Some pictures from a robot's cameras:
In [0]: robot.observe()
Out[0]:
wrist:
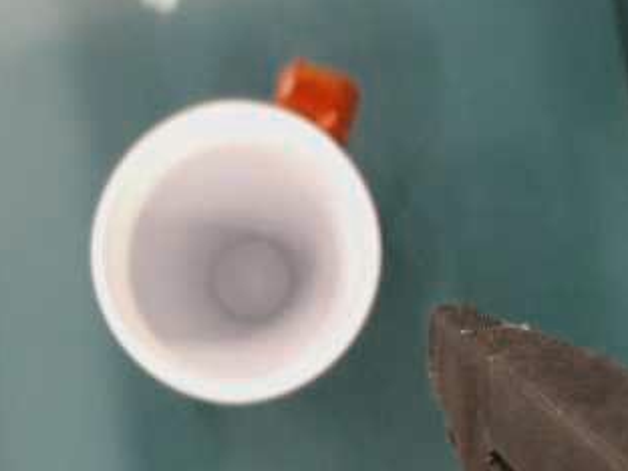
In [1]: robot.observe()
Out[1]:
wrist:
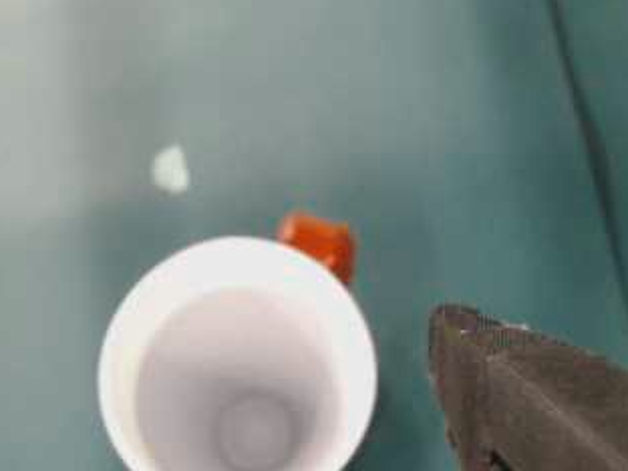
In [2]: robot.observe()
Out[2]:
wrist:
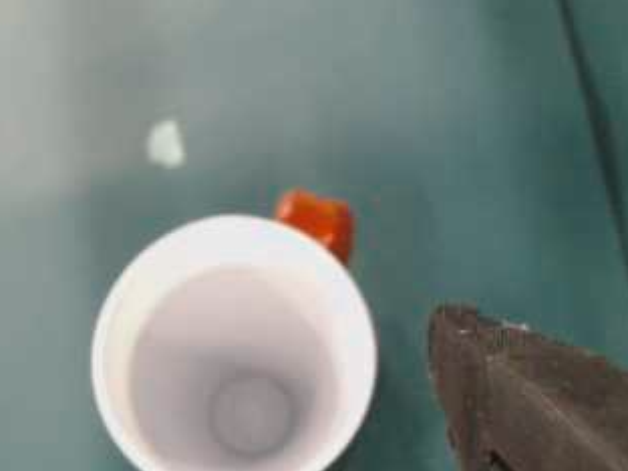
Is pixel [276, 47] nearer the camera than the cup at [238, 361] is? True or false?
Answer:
false
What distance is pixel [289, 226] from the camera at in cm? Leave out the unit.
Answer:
38.2
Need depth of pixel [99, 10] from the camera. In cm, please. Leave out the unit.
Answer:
48.0
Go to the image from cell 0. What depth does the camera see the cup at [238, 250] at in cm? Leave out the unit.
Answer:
41.7
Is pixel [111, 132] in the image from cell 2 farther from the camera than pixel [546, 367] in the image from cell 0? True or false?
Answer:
true
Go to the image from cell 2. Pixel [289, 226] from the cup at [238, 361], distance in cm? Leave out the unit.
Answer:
5.5
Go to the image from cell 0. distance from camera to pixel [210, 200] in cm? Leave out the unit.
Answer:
38.6
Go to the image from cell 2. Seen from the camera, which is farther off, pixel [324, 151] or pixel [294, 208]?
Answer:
pixel [324, 151]
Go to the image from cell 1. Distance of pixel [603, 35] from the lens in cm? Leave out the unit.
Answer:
48.9
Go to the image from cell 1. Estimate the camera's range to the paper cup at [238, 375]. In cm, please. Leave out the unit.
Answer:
41.5
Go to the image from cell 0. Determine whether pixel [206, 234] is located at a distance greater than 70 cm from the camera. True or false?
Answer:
false
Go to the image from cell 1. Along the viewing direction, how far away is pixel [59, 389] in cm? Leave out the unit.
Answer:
44.2
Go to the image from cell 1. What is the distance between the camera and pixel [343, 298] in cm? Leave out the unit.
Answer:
36.0
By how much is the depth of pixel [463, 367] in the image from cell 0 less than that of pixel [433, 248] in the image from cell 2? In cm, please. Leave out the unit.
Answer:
33.5
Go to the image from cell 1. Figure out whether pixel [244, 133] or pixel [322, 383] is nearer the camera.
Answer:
pixel [322, 383]
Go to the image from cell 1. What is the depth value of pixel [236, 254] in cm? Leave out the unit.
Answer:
36.9
